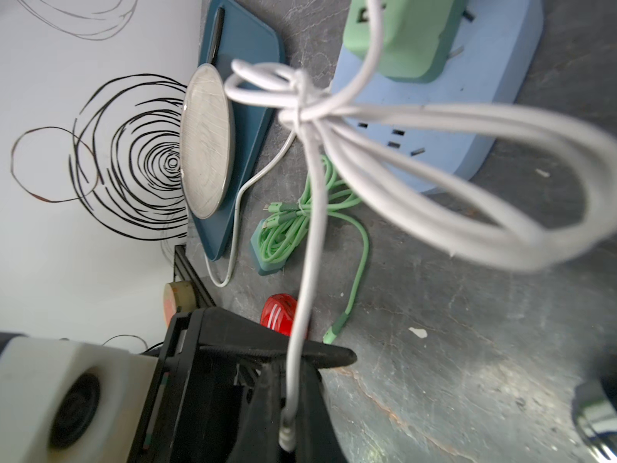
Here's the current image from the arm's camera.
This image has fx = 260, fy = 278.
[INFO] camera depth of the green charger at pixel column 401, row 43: 4 in
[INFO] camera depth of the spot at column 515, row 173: 5 in
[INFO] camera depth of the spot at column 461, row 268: 6 in
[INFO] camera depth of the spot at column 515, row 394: 6 in
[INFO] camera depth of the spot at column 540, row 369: 5 in
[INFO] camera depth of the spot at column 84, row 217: 18 in
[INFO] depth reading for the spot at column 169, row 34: 18 in
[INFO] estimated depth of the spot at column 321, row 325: 10 in
